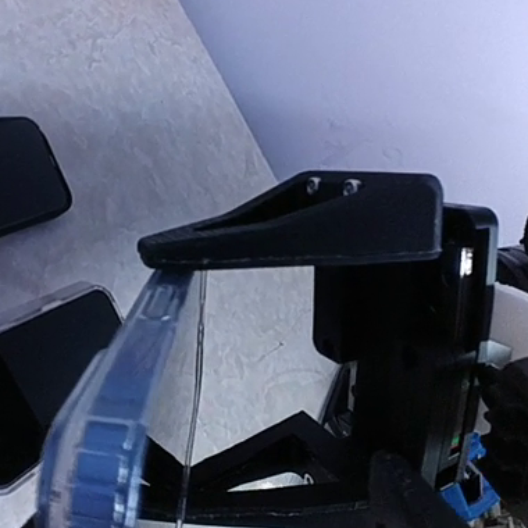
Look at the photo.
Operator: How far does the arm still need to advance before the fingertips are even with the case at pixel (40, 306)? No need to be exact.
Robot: approx. 17 centimeters
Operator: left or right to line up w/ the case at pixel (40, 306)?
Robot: left
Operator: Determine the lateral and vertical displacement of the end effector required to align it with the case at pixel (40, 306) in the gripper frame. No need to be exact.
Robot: left: 12 centimeters; down: 7 centimeters
